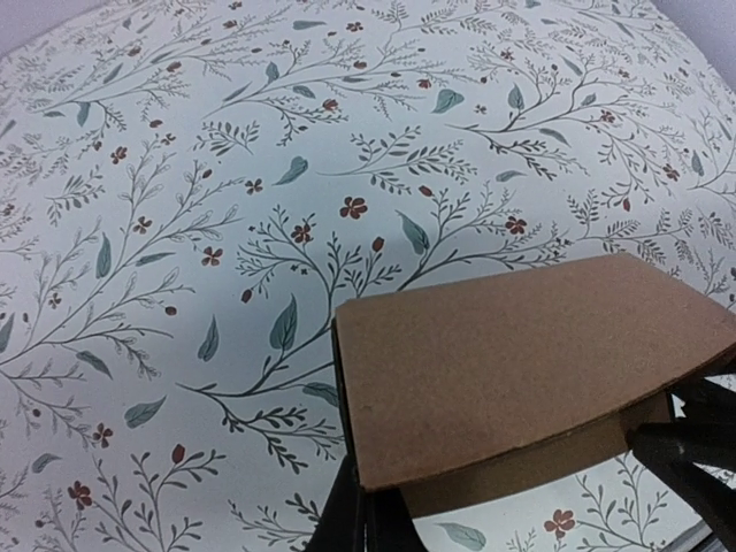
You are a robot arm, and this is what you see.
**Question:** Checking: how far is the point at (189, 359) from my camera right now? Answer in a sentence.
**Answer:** The point at (189, 359) lies at roughly 20.6 cm from the camera.

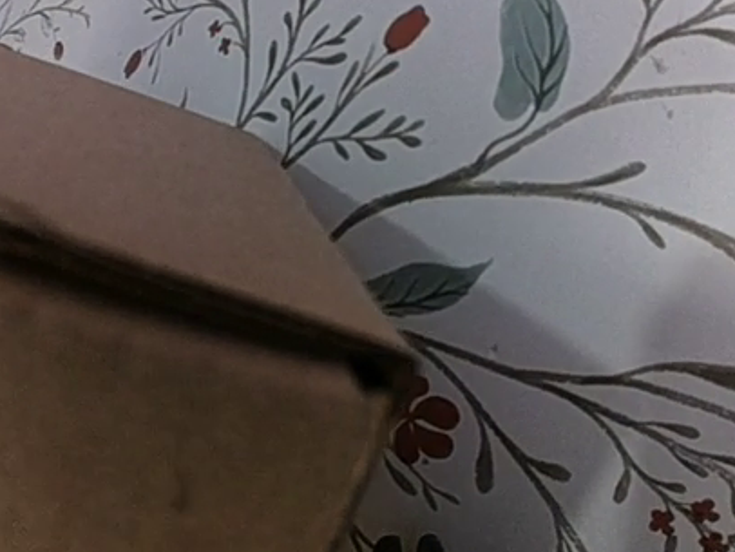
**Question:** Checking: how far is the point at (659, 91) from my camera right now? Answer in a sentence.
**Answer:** The point at (659, 91) lies at roughly 7.8 cm from the camera.

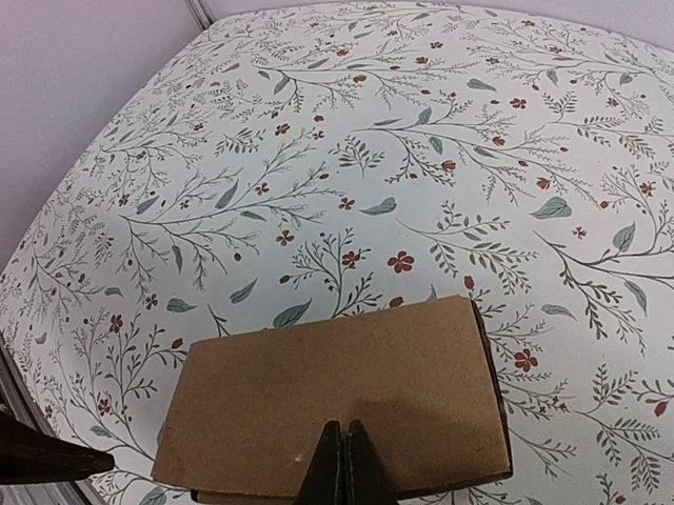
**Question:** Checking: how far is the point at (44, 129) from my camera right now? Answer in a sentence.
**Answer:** The point at (44, 129) lies at roughly 44.3 cm from the camera.

